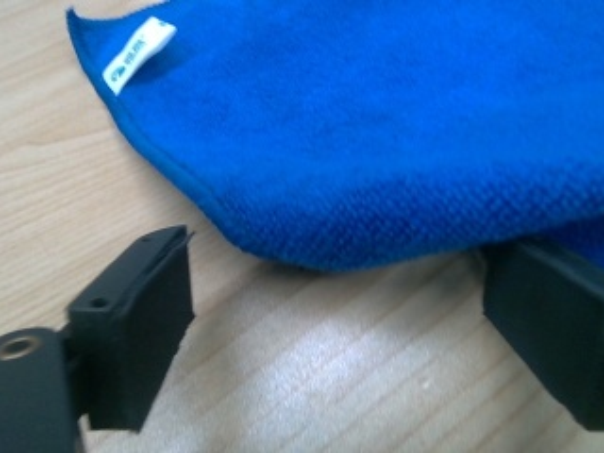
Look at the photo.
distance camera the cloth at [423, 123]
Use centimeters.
12.6 centimeters or so.
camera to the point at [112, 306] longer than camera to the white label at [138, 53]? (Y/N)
N
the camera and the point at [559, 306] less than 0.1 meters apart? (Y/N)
Y
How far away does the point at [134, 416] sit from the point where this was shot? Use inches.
Around 2.6 inches.
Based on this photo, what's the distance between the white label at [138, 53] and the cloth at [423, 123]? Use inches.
Estimated: 4.5 inches.
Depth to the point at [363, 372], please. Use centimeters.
About 10.2 centimeters from the camera.
